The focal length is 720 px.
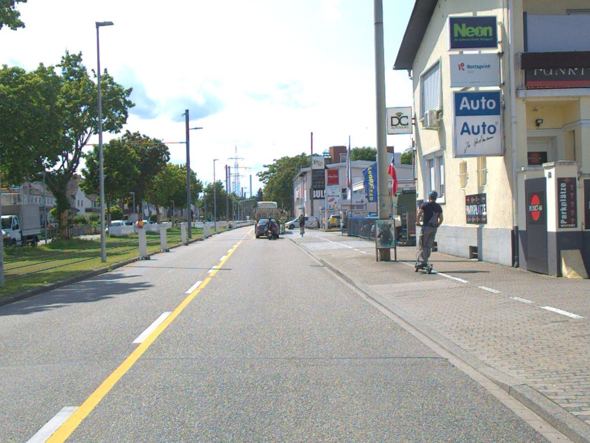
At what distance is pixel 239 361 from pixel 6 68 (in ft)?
117

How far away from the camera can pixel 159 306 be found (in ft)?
40.2

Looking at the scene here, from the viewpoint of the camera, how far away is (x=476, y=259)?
817 inches

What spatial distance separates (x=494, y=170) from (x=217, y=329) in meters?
11.8

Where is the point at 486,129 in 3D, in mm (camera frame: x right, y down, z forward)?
(4857, -2225, 18260)

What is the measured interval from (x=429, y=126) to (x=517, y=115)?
6.72 meters

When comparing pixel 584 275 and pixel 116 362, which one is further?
pixel 584 275

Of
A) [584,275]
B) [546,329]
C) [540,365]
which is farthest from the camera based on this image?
[584,275]

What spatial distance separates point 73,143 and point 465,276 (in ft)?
133

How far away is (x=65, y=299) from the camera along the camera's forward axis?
14448 millimetres

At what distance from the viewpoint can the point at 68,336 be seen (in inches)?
367

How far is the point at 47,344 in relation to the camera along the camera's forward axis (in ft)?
28.8

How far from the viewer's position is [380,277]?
17394mm

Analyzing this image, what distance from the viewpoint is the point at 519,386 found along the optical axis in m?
6.23

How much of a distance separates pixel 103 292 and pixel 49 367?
8.65 meters

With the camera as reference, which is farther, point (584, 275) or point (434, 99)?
point (434, 99)

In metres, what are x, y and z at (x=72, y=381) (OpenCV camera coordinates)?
(-2.04, 1.39, 6.54)

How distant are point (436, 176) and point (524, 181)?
8.90 meters

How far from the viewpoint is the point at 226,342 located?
339 inches

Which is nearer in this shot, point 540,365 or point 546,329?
point 540,365

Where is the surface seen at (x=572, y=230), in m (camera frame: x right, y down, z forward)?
(5.79, 0.17, 15.11)

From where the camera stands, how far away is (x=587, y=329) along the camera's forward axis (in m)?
8.84

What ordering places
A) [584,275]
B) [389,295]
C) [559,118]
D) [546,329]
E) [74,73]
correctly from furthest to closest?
[74,73] → [559,118] → [584,275] → [389,295] → [546,329]
